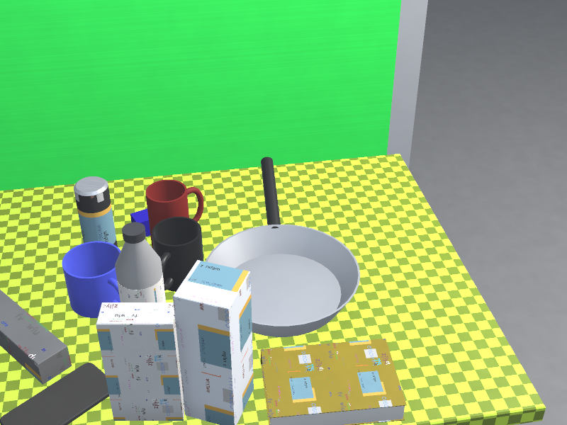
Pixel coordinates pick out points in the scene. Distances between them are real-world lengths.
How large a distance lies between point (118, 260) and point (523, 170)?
2105 millimetres

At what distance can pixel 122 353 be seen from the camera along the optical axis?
0.939 meters

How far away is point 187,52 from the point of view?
57.80 inches

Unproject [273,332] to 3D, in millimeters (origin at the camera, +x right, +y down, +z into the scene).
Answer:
(-15, 172, 1120)

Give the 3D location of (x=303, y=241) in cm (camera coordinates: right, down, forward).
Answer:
(3.3, 4.8, 128.0)

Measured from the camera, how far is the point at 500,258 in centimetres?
242.1

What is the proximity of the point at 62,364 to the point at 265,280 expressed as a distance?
0.335m

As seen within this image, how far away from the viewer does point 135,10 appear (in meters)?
1.405

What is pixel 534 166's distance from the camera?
2857 millimetres

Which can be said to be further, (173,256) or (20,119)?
(20,119)

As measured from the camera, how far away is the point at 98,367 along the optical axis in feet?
3.566

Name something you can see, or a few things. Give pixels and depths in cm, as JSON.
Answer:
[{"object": "book", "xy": [332, 384], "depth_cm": 102.5}, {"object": "box", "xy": [215, 341], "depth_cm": 91.9}]

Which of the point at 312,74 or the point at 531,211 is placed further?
the point at 531,211

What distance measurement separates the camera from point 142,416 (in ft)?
3.301

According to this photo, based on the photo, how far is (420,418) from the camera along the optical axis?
101.7 centimetres

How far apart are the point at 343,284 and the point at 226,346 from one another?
34.2cm

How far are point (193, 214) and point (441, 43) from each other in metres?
2.667

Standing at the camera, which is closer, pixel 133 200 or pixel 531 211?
pixel 133 200
